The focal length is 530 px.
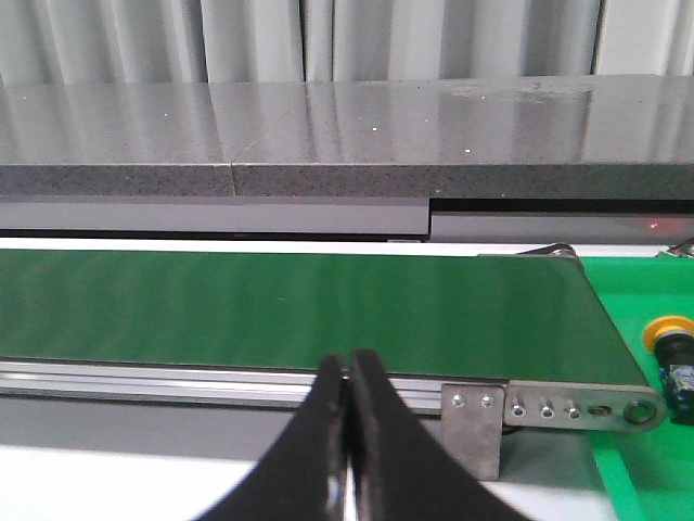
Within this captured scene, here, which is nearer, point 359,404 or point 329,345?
point 359,404

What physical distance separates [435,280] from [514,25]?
2.989 feet

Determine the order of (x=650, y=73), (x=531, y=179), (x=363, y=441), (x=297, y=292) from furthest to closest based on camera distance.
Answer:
1. (x=650, y=73)
2. (x=531, y=179)
3. (x=297, y=292)
4. (x=363, y=441)

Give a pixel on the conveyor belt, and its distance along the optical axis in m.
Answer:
(293, 306), 0.365 m

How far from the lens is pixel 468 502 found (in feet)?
0.207

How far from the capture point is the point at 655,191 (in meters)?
0.547

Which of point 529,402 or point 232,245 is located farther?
point 232,245

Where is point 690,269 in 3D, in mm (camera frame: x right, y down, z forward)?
(308, 19, 478)

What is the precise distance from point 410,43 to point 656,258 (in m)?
0.821

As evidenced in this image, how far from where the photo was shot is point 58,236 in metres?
0.674

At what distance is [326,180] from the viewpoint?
23.04 inches

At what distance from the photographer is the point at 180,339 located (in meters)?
0.334

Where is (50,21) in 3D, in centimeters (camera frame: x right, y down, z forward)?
(-65.7, -50.8, 120.7)

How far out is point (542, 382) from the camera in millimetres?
286

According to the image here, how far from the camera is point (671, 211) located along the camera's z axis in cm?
57.5

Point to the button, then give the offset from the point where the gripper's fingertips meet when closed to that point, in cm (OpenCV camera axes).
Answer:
(671, 364), offset (21.5, 4.5, 24.2)

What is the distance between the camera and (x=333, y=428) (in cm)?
8.3

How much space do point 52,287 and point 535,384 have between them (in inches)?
13.49
